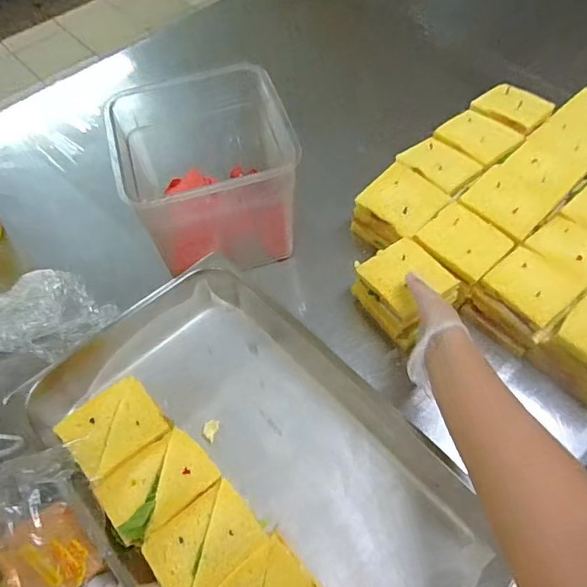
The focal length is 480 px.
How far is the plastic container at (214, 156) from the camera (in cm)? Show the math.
Edges: (241, 63), (241, 268)
Real size ≈ 28.8 cm
Apparent size = 268 − 63 = 205 px
Depth = focal length × real size ÷ apparent size = 480 × 28.8 ÷ 205 = 67.4 cm
